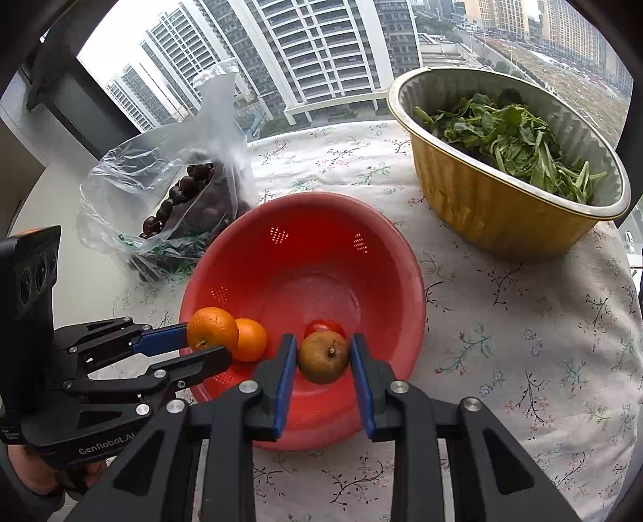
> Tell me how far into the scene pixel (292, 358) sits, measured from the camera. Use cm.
10.3 centimeters
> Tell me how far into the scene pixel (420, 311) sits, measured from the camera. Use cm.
13.3 centimeters
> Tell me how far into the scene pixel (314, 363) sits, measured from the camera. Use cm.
11.0 centimeters
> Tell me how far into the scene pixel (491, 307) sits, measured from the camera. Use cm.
16.7 centimeters
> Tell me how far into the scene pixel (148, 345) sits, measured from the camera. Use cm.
13.7 centimeters
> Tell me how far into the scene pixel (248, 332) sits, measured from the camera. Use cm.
19.4 centimeters
